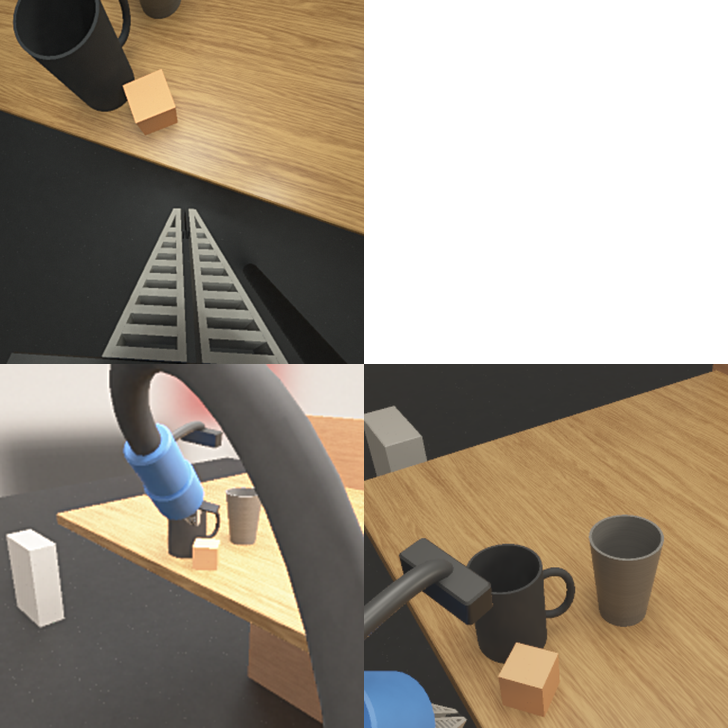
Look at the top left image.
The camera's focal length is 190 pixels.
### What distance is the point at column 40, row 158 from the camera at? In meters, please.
1.242 meters

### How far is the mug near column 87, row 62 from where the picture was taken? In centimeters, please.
17.1 centimeters

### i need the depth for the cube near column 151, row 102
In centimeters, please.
21.4 centimeters

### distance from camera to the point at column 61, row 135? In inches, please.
49.1 inches

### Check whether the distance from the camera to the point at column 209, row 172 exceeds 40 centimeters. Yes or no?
no

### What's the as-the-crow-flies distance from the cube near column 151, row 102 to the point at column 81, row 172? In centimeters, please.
119.9 centimeters

